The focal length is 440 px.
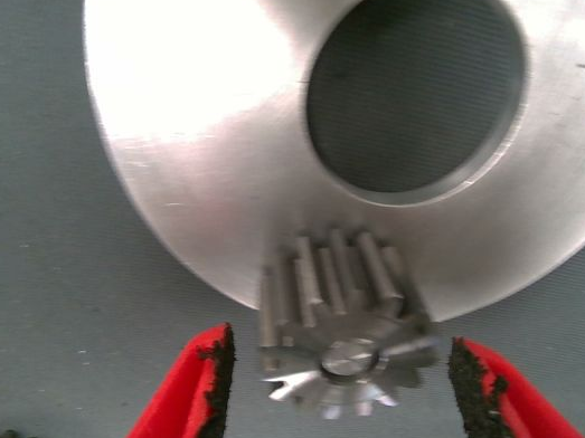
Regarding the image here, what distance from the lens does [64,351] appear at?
0.130 m

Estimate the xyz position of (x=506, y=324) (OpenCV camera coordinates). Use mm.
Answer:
(71, 35, 141)

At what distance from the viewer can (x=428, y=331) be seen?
0.087 meters

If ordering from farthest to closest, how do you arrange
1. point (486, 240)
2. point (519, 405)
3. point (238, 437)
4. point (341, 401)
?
point (238, 437), point (486, 240), point (341, 401), point (519, 405)

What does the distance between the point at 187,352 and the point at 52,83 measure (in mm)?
62

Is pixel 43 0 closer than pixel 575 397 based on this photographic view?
Yes

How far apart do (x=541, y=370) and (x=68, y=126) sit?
0.171 metres

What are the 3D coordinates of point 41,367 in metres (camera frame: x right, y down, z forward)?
(-0.077, 0.046, 0.133)

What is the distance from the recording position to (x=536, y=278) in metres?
0.122

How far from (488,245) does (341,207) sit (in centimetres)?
4.3

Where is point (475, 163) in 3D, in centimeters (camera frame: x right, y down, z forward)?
(4.5, -1.4, 10.7)

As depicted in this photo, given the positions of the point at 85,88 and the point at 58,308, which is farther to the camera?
the point at 58,308

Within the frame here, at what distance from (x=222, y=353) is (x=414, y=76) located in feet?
0.237

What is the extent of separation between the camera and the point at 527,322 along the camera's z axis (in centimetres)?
14.2

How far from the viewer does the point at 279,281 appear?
10.0cm

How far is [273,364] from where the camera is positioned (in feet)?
0.285

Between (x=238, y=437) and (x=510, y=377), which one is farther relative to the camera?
(x=238, y=437)

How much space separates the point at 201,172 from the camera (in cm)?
9.7

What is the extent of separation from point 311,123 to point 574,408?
163 mm

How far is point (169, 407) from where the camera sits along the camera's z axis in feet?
0.219

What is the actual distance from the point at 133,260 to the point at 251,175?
0.140 ft

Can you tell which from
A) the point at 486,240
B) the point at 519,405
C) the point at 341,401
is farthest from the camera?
the point at 486,240

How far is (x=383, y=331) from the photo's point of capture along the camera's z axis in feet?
0.283
